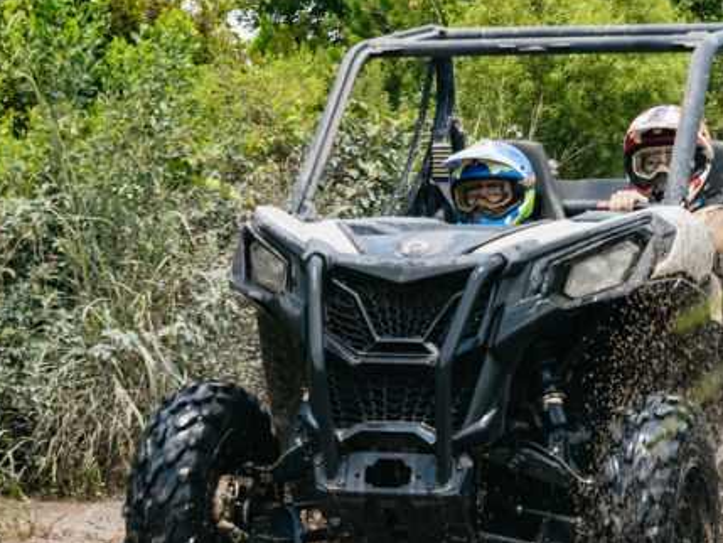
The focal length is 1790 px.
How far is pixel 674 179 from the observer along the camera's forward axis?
5.48 m

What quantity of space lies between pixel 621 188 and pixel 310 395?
2.07 m

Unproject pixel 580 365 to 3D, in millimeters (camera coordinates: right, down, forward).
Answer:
(671, 286, 5448)

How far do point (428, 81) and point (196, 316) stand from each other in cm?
207

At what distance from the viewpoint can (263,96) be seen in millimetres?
10996

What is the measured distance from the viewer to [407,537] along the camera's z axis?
5.01 metres

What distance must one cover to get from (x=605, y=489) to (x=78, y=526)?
10.2ft

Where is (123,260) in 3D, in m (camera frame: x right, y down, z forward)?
(-1.08, -0.05, 8.28)

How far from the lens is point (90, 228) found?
27.0ft

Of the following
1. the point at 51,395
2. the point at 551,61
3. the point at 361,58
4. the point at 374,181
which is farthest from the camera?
the point at 551,61

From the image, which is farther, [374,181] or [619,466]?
[374,181]

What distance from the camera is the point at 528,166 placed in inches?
244

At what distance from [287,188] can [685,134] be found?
4.28 m

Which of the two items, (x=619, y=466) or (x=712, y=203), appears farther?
(x=712, y=203)

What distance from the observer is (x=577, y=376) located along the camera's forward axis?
5432mm

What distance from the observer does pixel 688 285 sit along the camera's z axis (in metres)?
5.30

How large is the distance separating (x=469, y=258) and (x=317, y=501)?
2.70ft

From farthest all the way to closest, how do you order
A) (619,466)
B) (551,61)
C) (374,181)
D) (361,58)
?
1. (551,61)
2. (374,181)
3. (361,58)
4. (619,466)

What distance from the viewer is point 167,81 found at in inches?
353

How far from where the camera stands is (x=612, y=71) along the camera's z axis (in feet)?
62.7

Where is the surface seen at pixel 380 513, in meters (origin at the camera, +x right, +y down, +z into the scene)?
(0.05, 0.68, 5.00)

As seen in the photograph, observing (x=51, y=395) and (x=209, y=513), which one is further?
(x=51, y=395)

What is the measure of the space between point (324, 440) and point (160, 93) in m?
4.14
